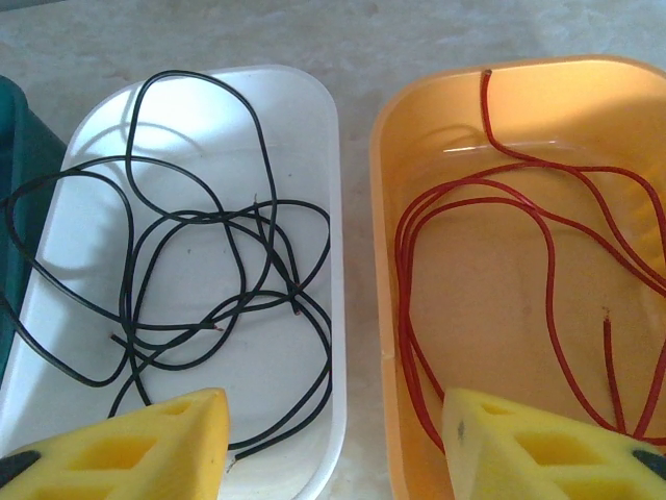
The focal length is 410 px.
Q: Please give distance of the white tray near <334, 209> from point <532, 79>. (in centimeters) Answer in JSON.
A: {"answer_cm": 13.5}
Q: the depth at point <665, 316> in centimeters? Answer in JSON.
A: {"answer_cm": 22.0}
Q: Checking: how far is the white tray near <334, 209> from my camera right now in centimeters? Answer in JSON.
A: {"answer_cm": 20.2}
Q: Depth estimate for point <532, 79>, please. (in centimeters) Answer in JSON.
A: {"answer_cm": 22.4}
